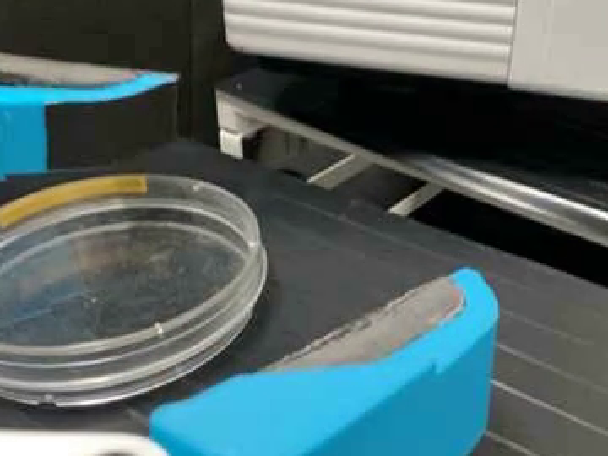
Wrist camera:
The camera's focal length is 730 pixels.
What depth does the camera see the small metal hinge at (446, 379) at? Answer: not found
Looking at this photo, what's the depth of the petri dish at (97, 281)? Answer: 23.8 cm
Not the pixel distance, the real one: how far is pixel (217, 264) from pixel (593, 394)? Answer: 11.9 cm
